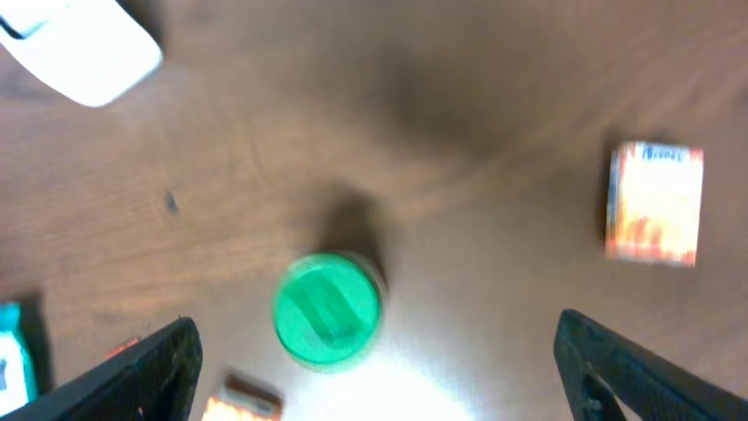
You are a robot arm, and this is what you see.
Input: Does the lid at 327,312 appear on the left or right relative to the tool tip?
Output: Left.
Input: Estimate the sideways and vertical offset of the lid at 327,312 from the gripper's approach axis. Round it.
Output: 3cm left, then 8cm down.
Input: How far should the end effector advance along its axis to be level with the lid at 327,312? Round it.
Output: 11cm.
